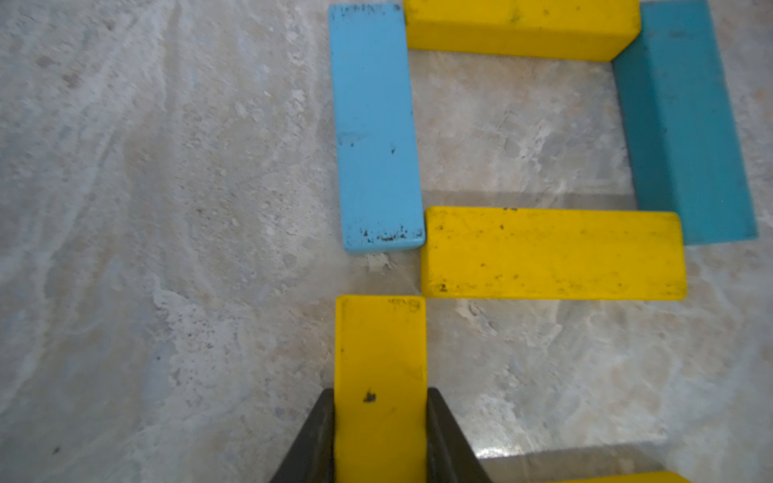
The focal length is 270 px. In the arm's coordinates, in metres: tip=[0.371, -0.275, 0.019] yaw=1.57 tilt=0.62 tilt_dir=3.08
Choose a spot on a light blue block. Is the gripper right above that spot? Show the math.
Light blue block: pixel (379, 186)
Where the gripper would land: (381, 399)
Offset right in the picture ≈ -0.001 m
Offset up in the picture ≈ 0.068 m
Picture right, in the arm's axes = (cos(yaw), sin(yaw)) = (cos(1.57), sin(1.57)) = (0.001, 1.000)
Picture up, in the arm's axes = (-sin(yaw), cos(yaw)) = (-1.000, 0.001)
Move = offset right * picture right + offset up * picture up = -0.001 * (0.001, 1.000) + 0.068 * (-1.000, 0.001) = (-0.068, -0.001) m
Goal = tip + move = (0.371, -0.275) + (-0.068, -0.001) = (0.303, -0.276) m
Distance to move = sqrt((-0.068)^2 + (-0.001)^2) = 0.068 m
Lined up (within 0.02 m)? 0.068 >= 0.02, so no
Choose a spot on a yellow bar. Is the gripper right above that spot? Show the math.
Yellow bar: pixel (492, 252)
Where the gripper would land: (381, 399)
Offset right in the picture ≈ 0.038 m
Offset up in the picture ≈ 0.046 m
Picture right, in the arm's axes = (cos(yaw), sin(yaw)) = (cos(1.57), sin(1.57)) = (0.001, 1.000)
Picture up, in the arm's axes = (-sin(yaw), cos(yaw)) = (-1.000, 0.001)
Move = offset right * picture right + offset up * picture up = 0.038 * (0.001, 1.000) + 0.046 * (-1.000, 0.001) = (-0.046, 0.038) m
Goal = tip + move = (0.371, -0.275) + (-0.046, 0.038) = (0.325, -0.237) m
Distance to move = sqrt((-0.046)^2 + 0.038^2) = 0.060 m
Lined up (within 0.02 m)? 0.060 >= 0.02, so no
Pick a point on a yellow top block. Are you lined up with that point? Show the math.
Yellow top block: pixel (559, 29)
Where the gripper would land: (381, 399)
Offset right in the picture ≈ 0.068 m
Offset up in the picture ≈ 0.126 m
Picture right, in the arm's axes = (cos(yaw), sin(yaw)) = (cos(1.57), sin(1.57)) = (0.001, 1.000)
Picture up, in the arm's axes = (-sin(yaw), cos(yaw)) = (-1.000, 0.001)
Move = offset right * picture right + offset up * picture up = 0.068 * (0.001, 1.000) + 0.126 * (-1.000, 0.001) = (-0.126, 0.068) m
Goal = tip + move = (0.371, -0.275) + (-0.126, 0.068) = (0.245, -0.207) m
Distance to move = sqrt((-0.126)^2 + 0.068^2) = 0.143 m
Lined up (within 0.02 m)? 0.143 >= 0.02, so no
